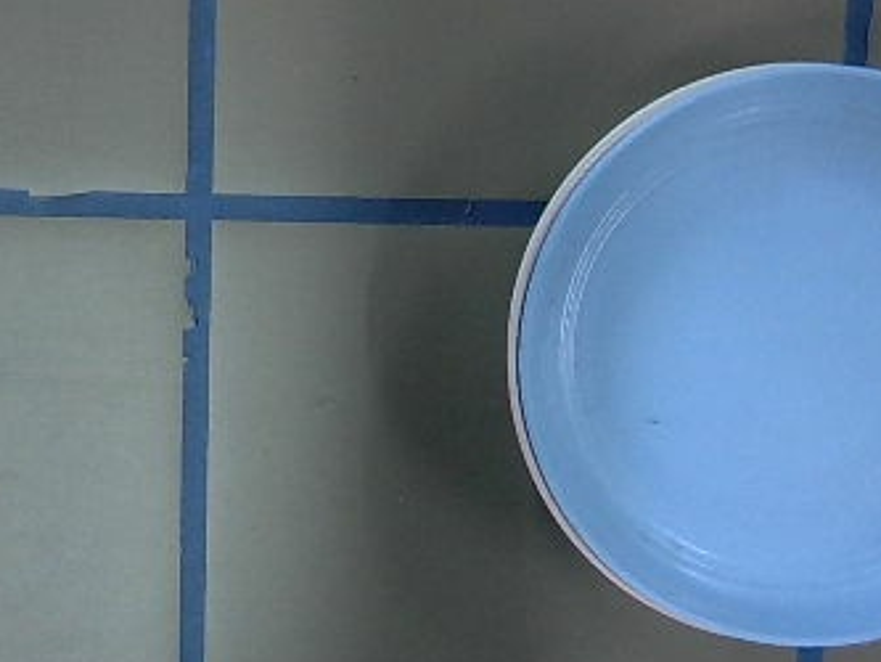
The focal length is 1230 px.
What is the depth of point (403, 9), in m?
0.455
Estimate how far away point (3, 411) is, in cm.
47.2
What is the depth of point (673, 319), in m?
0.460
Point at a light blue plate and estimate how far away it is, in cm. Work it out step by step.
Location: (810, 319)
Endpoints: (810, 64), (810, 644)
Apparent size = 644 − 64 = 580 px
Real size ≈ 21.0 cm
Depth = focal length × real size / apparent size = 1230 × 21.0 / 580 = 44.5 cm
